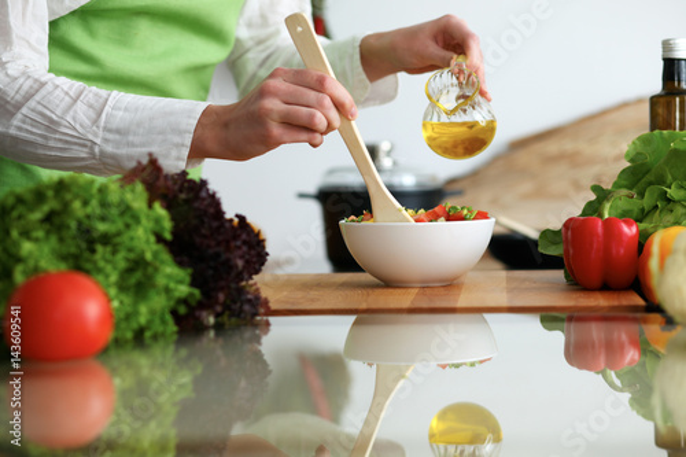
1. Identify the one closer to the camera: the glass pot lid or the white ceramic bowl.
the white ceramic bowl
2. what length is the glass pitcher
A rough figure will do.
0.1m
